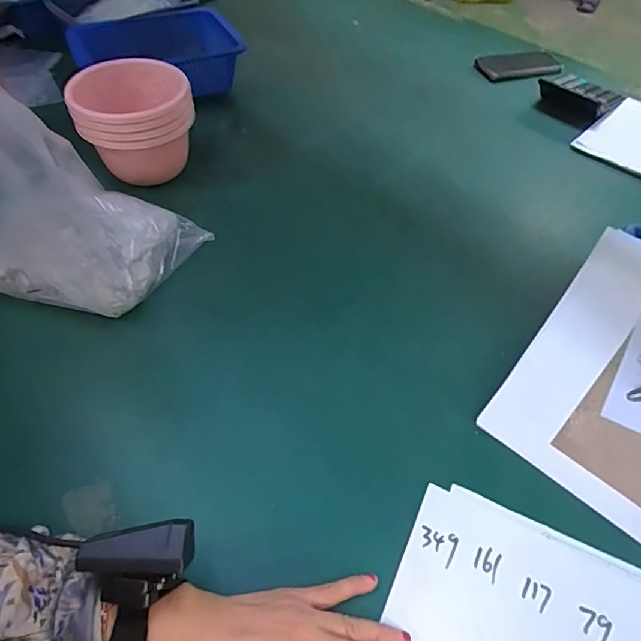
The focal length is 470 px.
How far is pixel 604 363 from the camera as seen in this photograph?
1.452 feet

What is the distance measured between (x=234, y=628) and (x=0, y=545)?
17.7 centimetres

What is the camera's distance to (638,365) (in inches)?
17.20

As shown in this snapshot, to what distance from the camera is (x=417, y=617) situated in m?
0.356

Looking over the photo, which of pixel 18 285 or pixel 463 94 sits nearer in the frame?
pixel 18 285

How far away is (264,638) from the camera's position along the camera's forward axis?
302mm

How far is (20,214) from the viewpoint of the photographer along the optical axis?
408 mm

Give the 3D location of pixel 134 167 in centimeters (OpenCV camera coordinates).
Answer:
(-24.7, -20.3, 61.8)

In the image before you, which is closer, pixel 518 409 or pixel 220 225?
pixel 518 409

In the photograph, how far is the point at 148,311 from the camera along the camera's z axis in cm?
53.2

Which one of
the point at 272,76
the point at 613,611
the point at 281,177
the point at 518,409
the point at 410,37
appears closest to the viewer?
the point at 613,611

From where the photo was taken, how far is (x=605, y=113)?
80.3 centimetres

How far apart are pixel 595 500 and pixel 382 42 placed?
35.17 inches

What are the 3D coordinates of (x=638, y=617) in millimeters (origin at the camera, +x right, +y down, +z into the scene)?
(245, 229, 360)

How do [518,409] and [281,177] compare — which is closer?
[518,409]

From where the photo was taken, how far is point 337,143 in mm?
693

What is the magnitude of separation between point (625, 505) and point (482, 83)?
0.773 metres

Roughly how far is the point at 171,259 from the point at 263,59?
396mm

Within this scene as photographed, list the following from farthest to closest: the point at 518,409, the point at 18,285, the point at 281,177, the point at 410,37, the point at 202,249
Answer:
the point at 410,37 > the point at 281,177 > the point at 202,249 > the point at 18,285 > the point at 518,409

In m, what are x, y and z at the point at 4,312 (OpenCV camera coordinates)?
(-0.360, -0.009, 0.532)

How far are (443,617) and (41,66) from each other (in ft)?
3.104

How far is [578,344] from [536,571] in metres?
0.208

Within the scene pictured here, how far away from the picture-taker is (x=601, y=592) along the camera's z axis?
370mm
